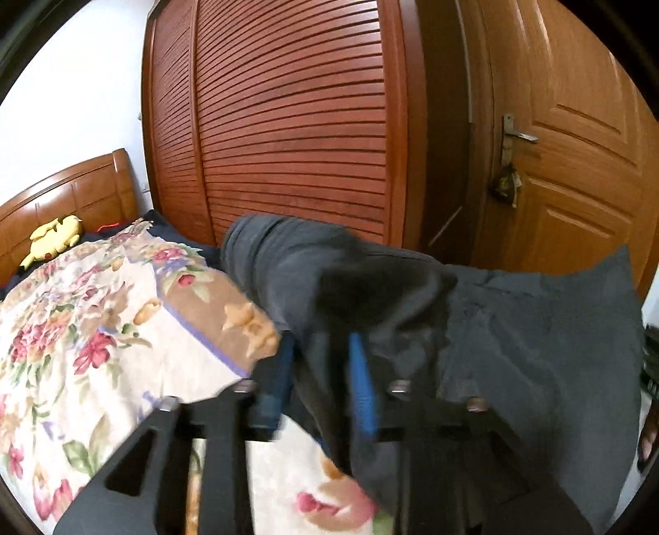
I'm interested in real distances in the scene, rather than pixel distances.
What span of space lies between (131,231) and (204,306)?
997 mm

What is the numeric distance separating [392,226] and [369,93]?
21.5 centimetres

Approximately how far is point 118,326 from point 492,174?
3.538 feet

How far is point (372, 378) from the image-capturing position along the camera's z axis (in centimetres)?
8.3

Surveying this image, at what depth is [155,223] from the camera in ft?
3.45

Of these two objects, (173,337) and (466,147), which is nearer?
(173,337)

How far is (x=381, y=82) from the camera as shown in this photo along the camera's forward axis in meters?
0.28

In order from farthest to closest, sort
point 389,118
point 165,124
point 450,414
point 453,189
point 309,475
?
point 165,124 > point 453,189 > point 389,118 > point 309,475 > point 450,414

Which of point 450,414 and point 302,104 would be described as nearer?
point 450,414

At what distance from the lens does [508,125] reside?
0.49m

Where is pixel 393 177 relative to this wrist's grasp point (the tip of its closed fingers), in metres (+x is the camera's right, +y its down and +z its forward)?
(0.105, -0.181, 0.214)

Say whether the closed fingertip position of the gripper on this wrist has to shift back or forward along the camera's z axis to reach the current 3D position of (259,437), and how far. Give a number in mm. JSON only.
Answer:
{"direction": "back", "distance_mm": 67}

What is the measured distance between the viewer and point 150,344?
38.6cm

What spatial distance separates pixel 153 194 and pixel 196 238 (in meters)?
0.57

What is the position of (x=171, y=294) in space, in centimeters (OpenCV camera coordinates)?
(-32.4, 4.0, 47.8)

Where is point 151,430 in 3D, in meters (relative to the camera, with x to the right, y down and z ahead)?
(-0.050, 0.045, 0.051)

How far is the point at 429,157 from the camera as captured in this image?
13.39 inches

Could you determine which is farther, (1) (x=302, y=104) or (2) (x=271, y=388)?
(1) (x=302, y=104)

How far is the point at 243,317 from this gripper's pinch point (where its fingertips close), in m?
0.31

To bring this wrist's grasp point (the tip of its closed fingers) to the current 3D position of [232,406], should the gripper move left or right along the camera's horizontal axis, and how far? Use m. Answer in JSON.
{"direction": "left", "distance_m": 0.027}

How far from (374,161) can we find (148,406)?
1.686 ft

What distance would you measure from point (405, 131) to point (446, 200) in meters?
0.24

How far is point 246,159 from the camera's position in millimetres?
545

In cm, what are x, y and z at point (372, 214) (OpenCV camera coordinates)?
(8.1, -10.1, 40.1)

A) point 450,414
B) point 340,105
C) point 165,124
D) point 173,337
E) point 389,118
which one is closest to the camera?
point 450,414

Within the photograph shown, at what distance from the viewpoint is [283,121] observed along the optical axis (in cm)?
42.5

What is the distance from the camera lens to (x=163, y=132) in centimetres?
85.1
